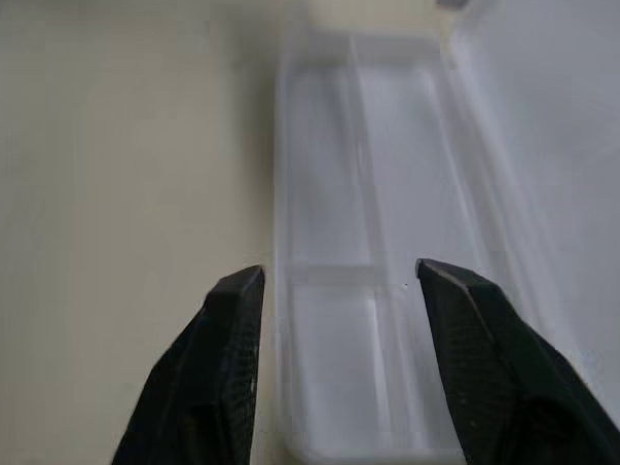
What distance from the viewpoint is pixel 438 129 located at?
0.682 ft

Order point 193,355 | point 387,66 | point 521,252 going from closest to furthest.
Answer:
point 193,355
point 521,252
point 387,66

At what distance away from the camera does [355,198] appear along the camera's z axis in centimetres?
18.4

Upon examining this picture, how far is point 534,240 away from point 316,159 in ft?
0.327

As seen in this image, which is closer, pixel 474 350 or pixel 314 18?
pixel 474 350

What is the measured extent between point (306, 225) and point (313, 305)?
35mm

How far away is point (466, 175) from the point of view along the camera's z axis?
191mm

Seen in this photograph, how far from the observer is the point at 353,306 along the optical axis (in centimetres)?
16.0

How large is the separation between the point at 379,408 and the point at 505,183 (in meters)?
0.110

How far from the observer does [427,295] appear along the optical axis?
0.096 meters

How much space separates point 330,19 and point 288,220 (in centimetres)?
14.9

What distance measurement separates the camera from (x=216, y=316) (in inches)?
2.90

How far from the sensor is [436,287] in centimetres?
9.0

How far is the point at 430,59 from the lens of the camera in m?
0.236

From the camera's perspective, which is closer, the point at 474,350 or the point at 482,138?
the point at 474,350

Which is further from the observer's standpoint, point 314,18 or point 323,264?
point 314,18

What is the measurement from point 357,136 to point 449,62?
0.079m

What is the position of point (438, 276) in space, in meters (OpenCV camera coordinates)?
(0.028, 0.010, 0.089)

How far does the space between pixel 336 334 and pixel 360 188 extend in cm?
6.8

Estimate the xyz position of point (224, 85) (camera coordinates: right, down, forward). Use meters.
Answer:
(-0.045, -0.077, 0.213)

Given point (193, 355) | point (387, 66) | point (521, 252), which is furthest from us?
point (387, 66)

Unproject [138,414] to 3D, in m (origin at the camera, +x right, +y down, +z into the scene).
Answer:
(-0.026, 0.027, 0.060)

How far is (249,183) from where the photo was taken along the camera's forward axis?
184 millimetres
